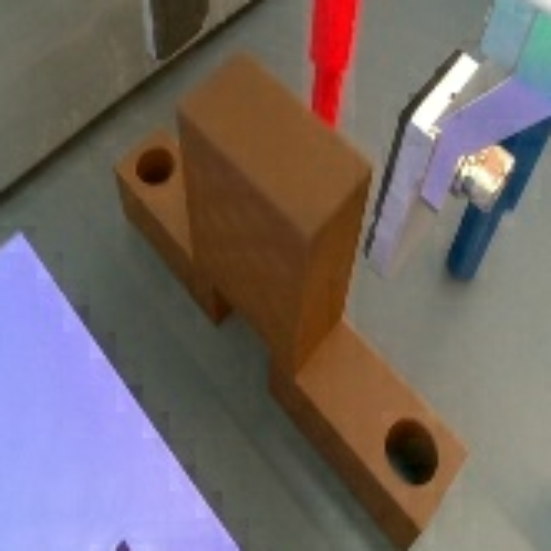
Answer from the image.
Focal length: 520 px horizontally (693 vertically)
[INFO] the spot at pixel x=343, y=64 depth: 0.257 meters.
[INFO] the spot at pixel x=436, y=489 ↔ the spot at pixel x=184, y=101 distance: 0.134 meters.
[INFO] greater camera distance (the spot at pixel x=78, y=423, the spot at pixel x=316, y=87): The spot at pixel x=316, y=87.
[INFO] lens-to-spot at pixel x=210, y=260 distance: 0.209 meters.
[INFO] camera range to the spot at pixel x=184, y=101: 0.169 meters.
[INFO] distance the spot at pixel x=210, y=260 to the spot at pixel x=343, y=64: 0.107 meters.
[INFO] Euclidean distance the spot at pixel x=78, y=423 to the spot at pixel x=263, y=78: 0.106 meters.
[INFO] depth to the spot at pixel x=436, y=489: 0.191 meters.
